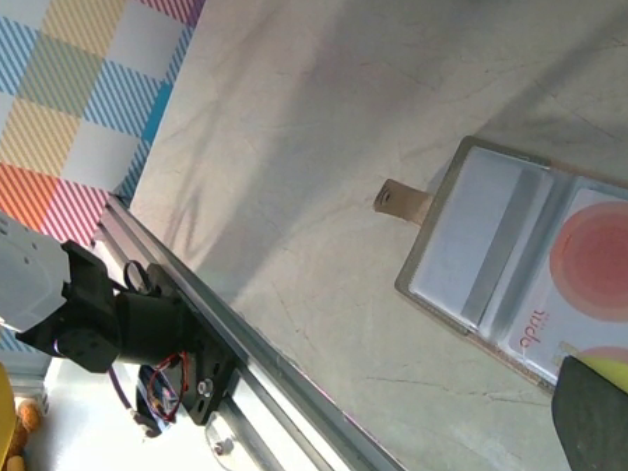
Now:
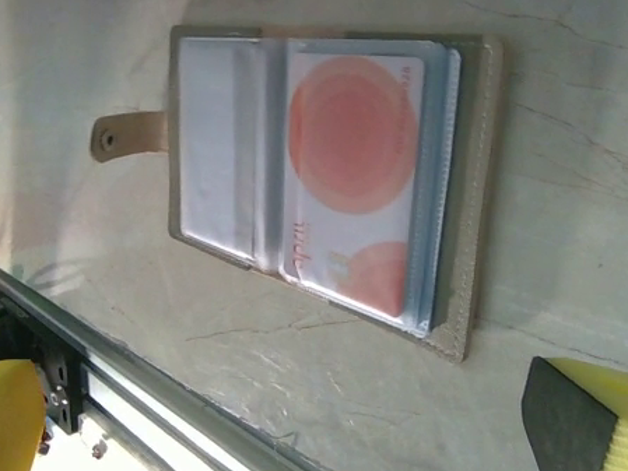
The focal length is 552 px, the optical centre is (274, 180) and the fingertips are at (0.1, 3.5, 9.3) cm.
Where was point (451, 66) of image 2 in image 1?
out of view
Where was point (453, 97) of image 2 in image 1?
out of view
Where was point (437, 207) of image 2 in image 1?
out of view
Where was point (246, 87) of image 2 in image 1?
[525, 199]
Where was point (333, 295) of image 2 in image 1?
[552, 377]
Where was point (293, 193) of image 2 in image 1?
[541, 288]
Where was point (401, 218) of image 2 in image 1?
out of view
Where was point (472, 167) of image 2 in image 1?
out of view
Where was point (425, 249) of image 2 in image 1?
out of view
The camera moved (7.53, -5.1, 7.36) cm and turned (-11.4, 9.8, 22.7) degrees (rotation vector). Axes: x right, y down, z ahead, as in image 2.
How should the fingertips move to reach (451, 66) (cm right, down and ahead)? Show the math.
Match in image 1: out of view, so can't triangulate
Depth ≈ 16.0 cm
Right of the camera = (x - centre x) * depth / focal length = (451 - 274) * 16.0 / 552 = 5.1 cm
Down from the camera = (y - centre y) * depth / focal length = (66 - 180) * 16.0 / 552 = -3.3 cm
Offset = (right, down, depth) - fingertips = (5.1, -3.3, 16.0) - (0.1, 3.5, 9.3) = (5.0, -6.8, 6.7) cm
Between the fingers? no
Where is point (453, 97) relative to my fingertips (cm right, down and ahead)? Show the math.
Match in image 1: out of view, so can't triangulate
Depth ≈ 16.1 cm
Right of the camera = (x - centre x) * depth / focal length = (453 - 274) * 16.1 / 552 = 5.2 cm
Down from the camera = (y - centre y) * depth / focal length = (97 - 180) * 16.1 / 552 = -2.4 cm
Offset = (right, down, depth) - fingertips = (5.2, -2.4, 16.1) - (0.1, 3.5, 9.3) = (5.1, -5.9, 6.8) cm
Between the fingers? no
